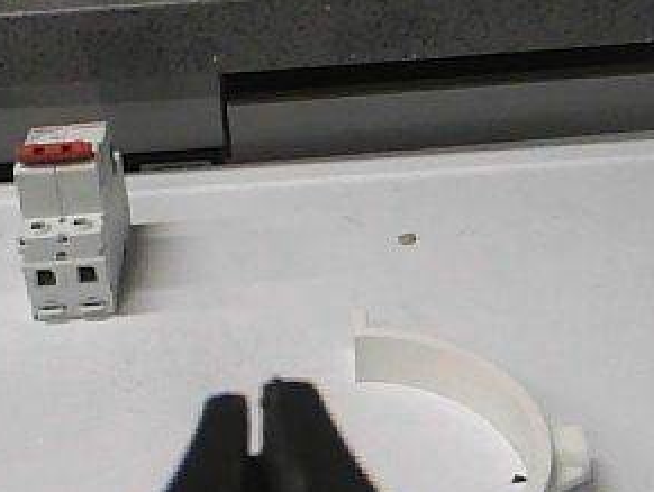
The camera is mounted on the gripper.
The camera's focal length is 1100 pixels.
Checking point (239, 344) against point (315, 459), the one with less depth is point (315, 459).
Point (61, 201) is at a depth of 46 centimeters.
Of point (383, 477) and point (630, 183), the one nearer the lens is point (383, 477).
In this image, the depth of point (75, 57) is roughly 54 centimeters.
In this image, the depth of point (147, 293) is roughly 49 centimeters.
